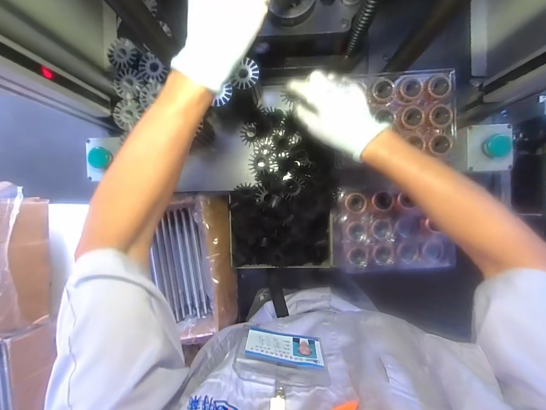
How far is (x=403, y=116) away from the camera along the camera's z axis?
46.3 cm

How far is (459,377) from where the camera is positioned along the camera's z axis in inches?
9.53

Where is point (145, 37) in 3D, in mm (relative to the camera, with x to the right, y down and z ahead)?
(-169, -221, 364)

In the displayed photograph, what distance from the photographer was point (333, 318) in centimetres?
45.5

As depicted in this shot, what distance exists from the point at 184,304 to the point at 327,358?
0.40 meters

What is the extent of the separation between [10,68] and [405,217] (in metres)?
0.61

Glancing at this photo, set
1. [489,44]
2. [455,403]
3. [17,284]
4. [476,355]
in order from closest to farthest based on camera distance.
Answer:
[455,403]
[476,355]
[489,44]
[17,284]

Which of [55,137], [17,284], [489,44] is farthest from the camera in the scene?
[55,137]

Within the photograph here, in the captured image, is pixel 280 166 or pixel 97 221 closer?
pixel 97 221

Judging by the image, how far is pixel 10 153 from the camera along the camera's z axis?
5.320ft

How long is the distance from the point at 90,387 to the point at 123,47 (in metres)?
0.52

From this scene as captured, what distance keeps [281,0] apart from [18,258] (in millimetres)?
731

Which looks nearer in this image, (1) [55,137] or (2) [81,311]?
(2) [81,311]

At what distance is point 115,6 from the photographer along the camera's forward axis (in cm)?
31.0

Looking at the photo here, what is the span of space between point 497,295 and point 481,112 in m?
0.39

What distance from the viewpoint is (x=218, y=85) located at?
291 millimetres

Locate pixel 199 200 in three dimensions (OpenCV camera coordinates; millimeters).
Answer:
(-149, -9, 557)

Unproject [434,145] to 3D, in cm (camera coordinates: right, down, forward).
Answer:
(27.0, -10.0, 46.2)

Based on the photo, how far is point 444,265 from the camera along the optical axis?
0.49 metres

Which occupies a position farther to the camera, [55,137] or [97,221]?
[55,137]

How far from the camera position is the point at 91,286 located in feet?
0.81

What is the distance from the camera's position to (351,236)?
514 mm

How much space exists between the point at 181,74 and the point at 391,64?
0.36 metres
